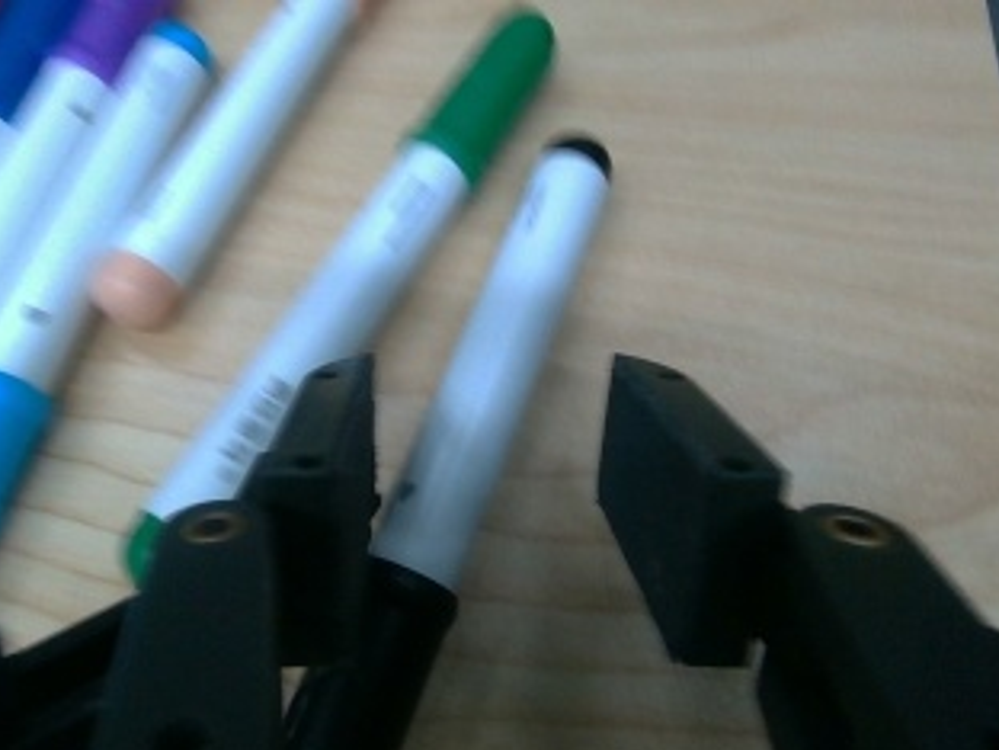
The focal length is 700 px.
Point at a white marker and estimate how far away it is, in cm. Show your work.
Position in the image: (174, 225)
Edges: (192, 128), (258, 173)
Apparent size = sqrt((258 - 192)**2 + (173 - 128)**2) = 80 px
Real size ~ 1.6 cm
Distance from the camera = focal length * real size / apparent size = 700 * 1.6 / 80 = 14.0 cm
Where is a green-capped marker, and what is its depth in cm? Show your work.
Position in the image: (334, 315)
Edges: (314, 281), (377, 326)
Apparent size = sqrt((377 - 314)**2 + (326 - 281)**2) = 77 px
Real size ~ 1.4 cm
Distance from the camera = focal length * real size / apparent size = 700 * 1.4 / 77 = 12.7 cm
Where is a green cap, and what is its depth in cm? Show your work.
Position in the image: (465, 129)
Edges: (465, 68), (521, 111)
Apparent size = sqrt((521 - 465)**2 + (111 - 68)**2) = 71 px
Real size ~ 1.5 cm
Distance from the camera = focal length * real size / apparent size = 700 * 1.5 / 71 = 14.8 cm
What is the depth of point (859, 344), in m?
0.125
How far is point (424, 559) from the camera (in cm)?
10.1
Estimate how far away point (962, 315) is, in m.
0.126
